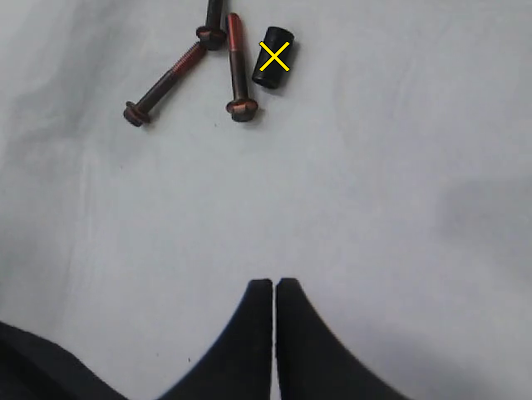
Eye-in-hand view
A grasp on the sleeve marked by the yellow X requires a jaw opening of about 1.5 cm.
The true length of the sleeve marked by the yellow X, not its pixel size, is 3.2 cm.
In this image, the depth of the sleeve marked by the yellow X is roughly 21.6 cm.
